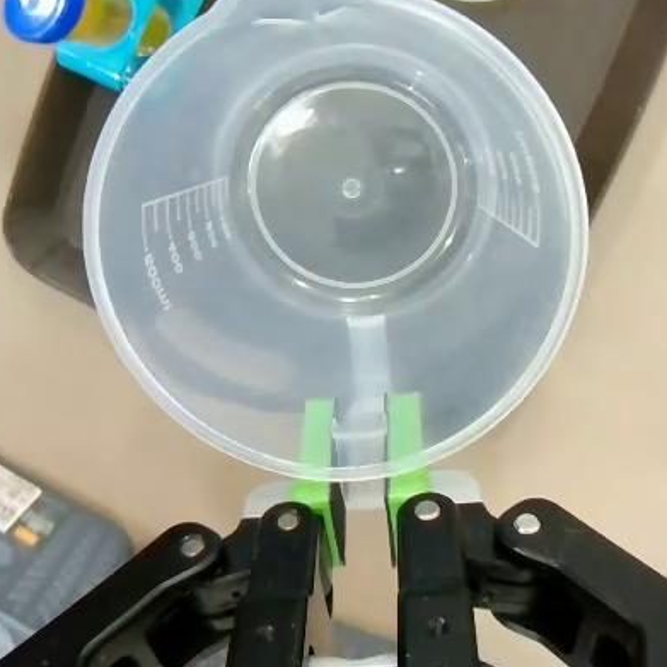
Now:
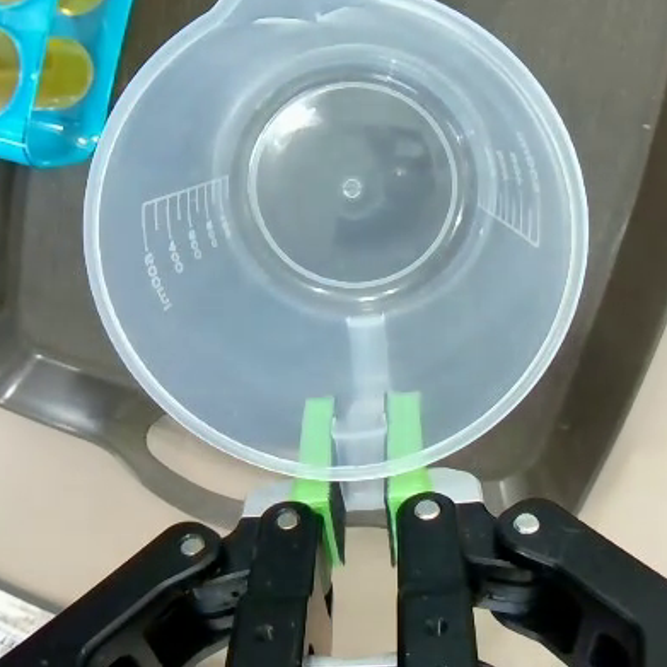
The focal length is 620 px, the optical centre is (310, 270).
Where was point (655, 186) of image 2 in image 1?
hidden
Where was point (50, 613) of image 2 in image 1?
[22, 479]
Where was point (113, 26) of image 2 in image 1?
[191, 4]
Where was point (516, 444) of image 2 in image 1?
hidden
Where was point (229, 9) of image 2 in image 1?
on the gripper
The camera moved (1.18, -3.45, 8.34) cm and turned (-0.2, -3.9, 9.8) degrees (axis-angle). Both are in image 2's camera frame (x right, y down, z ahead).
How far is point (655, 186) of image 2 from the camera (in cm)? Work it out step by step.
In image 1: hidden, so can't triangulate
Depth by eye ≈ 21.1 cm
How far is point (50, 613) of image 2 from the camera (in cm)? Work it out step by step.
In image 1: (22, 479)
Lens distortion: too large to triangulate
Depth by eye ≈ 31.7 cm
